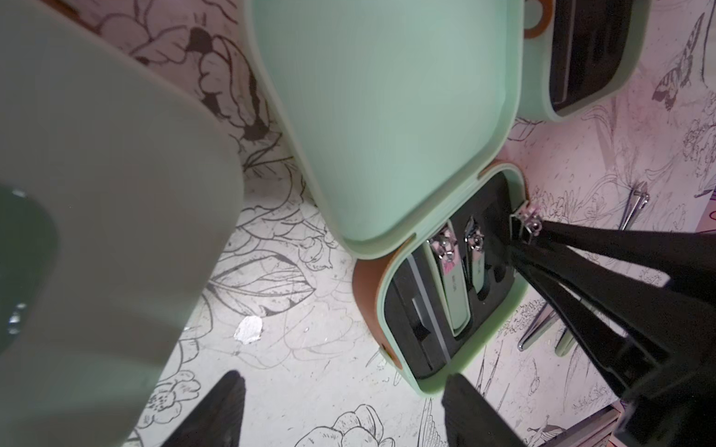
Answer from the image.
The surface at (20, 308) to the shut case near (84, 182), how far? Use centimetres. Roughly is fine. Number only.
3
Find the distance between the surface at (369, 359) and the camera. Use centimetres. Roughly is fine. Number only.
17
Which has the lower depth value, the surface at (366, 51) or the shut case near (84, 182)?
shut case near (84, 182)
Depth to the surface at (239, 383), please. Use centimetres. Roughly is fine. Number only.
9
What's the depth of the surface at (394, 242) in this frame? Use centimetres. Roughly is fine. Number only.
13
